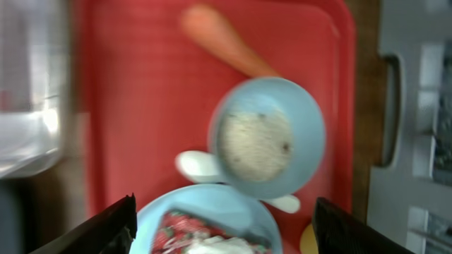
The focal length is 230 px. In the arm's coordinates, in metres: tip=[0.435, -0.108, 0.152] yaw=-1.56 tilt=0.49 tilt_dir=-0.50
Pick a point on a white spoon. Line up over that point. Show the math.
White spoon: at (195, 161)
Going straight down, the gripper lands at: (189, 154)
Error right in the image: about 0.006 m
Error up in the image: about -0.008 m
Image right, in the arm's axes = (cos(yaw), sin(yaw)) = (cos(-1.56), sin(-1.56)) = (0.011, -1.000)
Image up, in the arm's axes = (-sin(yaw), cos(yaw)) = (1.000, 0.011)
Move = error right * image right + error up * image up = 0.006 * (0.011, -1.000) + (-0.008) * (1.000, 0.011) = (-0.008, -0.006) m
Target = tip + move = (0.435, -0.108) + (-0.008, -0.006) = (0.427, -0.114) m
Length of the move = sqrt((-0.008)^2 + (-0.006)^2) = 0.010 m
Lined up before moving (within 0.02 m)? 0.010 < 0.02, so yes
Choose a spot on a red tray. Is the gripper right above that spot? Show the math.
Red tray: at (156, 83)
Going straight down, the gripper lands at: (189, 154)
Error right in the image: about -0.034 m
Error up in the image: about 0.074 m
Image right, in the arm's axes = (cos(yaw), sin(yaw)) = (cos(-1.56), sin(-1.56)) = (0.011, -1.000)
Image up, in the arm's axes = (-sin(yaw), cos(yaw)) = (1.000, 0.011)
Move = error right * image right + error up * image up = -0.034 * (0.011, -1.000) + 0.074 * (1.000, 0.011) = (0.074, 0.035) m
Target = tip + move = (0.435, -0.108) + (0.074, 0.035) = (0.509, -0.073) m
Length of the move = sqrt(0.074^2 + 0.035^2) = 0.082 m
Lined up (within 0.02 m)? 0.082 >= 0.02, so no
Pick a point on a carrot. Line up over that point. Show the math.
Carrot: at (206, 27)
Going straight down, the gripper lands at: (189, 154)
Error right in the image: about 0.012 m
Error up in the image: about 0.123 m
Image right, in the arm's axes = (cos(yaw), sin(yaw)) = (cos(-1.56), sin(-1.56)) = (0.011, -1.000)
Image up, in the arm's axes = (-sin(yaw), cos(yaw)) = (1.000, 0.011)
Move = error right * image right + error up * image up = 0.012 * (0.011, -1.000) + 0.123 * (1.000, 0.011) = (0.123, -0.011) m
Target = tip + move = (0.435, -0.108) + (0.123, -0.011) = (0.558, -0.119) m
Length of the move = sqrt(0.123^2 + (-0.011)^2) = 0.123 m
Lined up before moving (within 0.02 m)? 0.123 >= 0.02, so no
